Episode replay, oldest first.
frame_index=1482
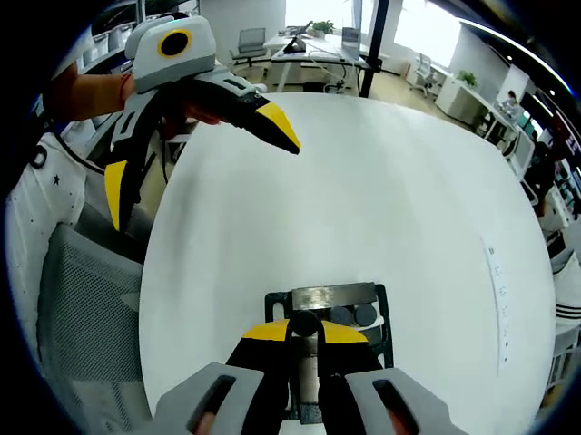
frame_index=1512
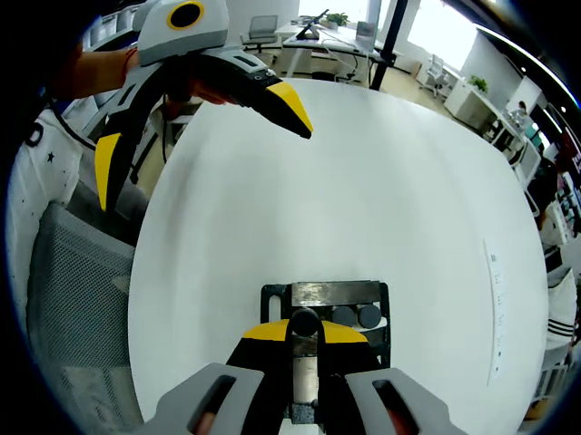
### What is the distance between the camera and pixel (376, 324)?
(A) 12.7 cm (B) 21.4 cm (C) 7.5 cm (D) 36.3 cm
A

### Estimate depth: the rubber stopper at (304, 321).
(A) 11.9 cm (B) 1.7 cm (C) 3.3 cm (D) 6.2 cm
A

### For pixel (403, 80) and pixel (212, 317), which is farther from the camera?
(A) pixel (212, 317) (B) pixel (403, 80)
B

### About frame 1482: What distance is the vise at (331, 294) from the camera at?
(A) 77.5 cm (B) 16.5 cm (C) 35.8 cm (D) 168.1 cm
B

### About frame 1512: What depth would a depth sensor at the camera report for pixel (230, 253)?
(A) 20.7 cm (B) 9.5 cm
A

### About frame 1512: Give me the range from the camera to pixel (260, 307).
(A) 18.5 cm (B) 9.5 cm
A

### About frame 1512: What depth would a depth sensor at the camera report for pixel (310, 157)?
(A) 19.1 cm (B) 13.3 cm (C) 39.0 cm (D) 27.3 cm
D

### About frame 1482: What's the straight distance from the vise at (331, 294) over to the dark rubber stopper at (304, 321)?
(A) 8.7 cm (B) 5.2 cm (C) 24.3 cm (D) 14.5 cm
B

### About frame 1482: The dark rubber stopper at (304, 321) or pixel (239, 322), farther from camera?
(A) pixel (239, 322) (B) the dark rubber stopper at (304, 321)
A

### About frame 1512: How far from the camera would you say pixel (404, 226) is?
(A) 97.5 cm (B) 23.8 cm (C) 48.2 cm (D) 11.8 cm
B

